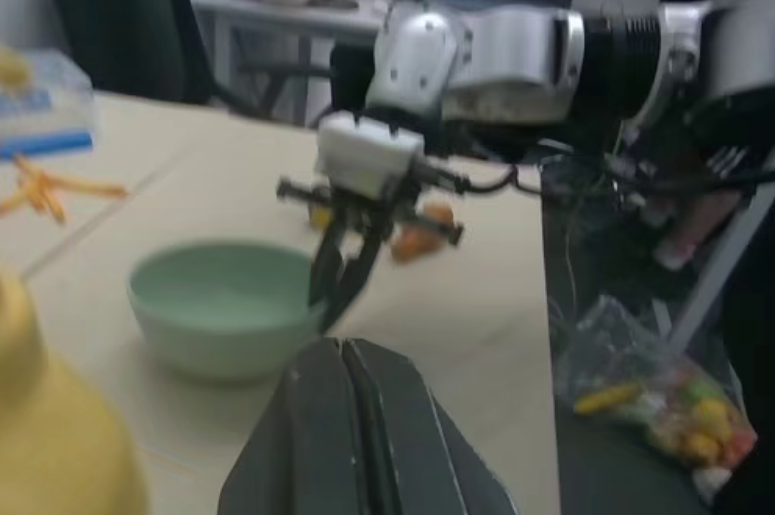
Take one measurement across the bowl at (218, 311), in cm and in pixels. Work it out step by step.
Real span ≈ 10.8 cm
Opposite edges: (133, 311), (322, 311)
Span in the image = 322 − 133 = 189 px
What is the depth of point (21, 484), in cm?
10.1
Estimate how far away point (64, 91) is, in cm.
69.9
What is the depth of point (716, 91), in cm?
30.8
